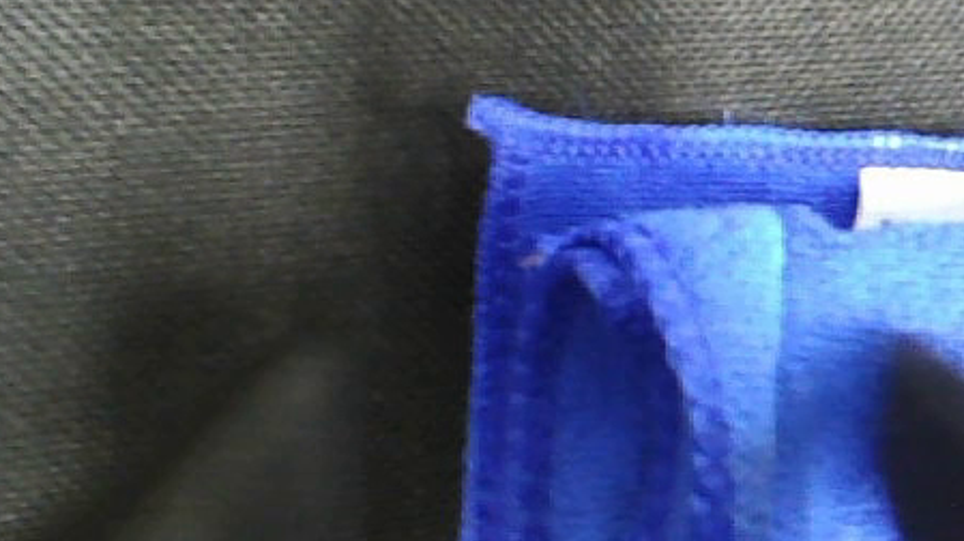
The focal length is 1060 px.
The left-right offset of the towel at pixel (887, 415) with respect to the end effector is 3.2 cm to the right.
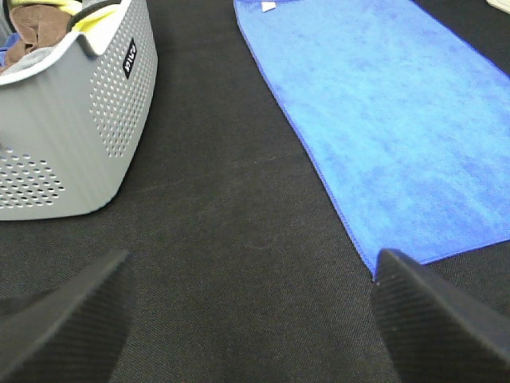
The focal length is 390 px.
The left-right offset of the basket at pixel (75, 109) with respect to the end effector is 15.3 cm to the left.
